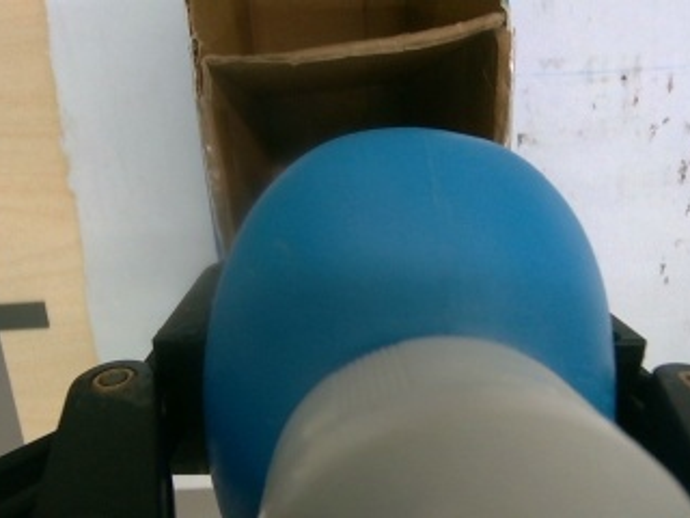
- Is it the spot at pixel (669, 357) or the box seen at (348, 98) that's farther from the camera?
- When the spot at pixel (669, 357) and the box seen at (348, 98) are compared by camera distance, the farther is the spot at pixel (669, 357).
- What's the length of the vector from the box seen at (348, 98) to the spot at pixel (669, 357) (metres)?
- A straight line from the box seen at (348, 98) to the spot at pixel (669, 357) would be 0.307m long.
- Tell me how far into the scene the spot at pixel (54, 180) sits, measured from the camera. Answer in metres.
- In camera coordinates, the spot at pixel (54, 180) has a depth of 0.324m.
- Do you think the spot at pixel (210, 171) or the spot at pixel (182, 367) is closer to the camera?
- Between the spot at pixel (210, 171) and the spot at pixel (182, 367), the one that comes first in depth is the spot at pixel (182, 367).
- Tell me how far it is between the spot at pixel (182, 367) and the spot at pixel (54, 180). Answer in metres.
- The actual distance between the spot at pixel (182, 367) and the spot at pixel (54, 180) is close to 0.305m.
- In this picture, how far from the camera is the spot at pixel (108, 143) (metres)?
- Seen from the camera, the spot at pixel (108, 143) lies at a depth of 0.312m.
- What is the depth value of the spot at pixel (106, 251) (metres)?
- The spot at pixel (106, 251) is at a depth of 0.329m.
